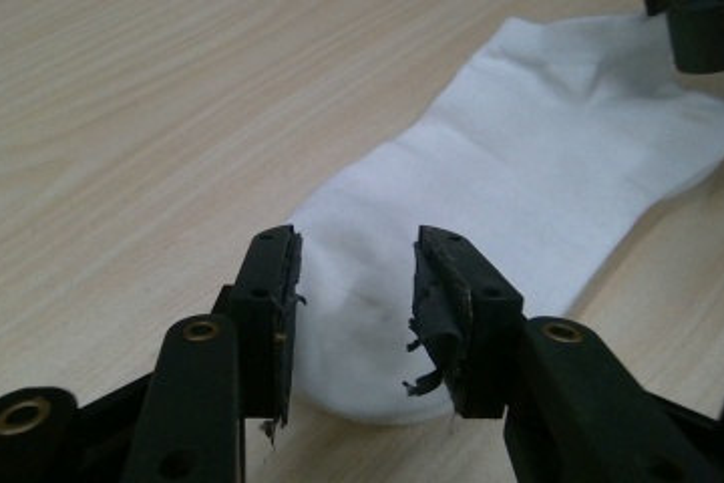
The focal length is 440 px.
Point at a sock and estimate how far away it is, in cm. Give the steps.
Position in the image: (560, 135)
Opposite edges: (411, 127), (569, 305)
Size in the image = sqrt((569 - 411)^2 + (305 - 127)^2) = 238 px
Real size: about 8.2 cm
Distance = focal length * real size / size in the image = 440 * 8.2 / 238 = 15.2 cm
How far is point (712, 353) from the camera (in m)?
0.13
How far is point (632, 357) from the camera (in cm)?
12.7
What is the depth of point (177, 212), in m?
0.15
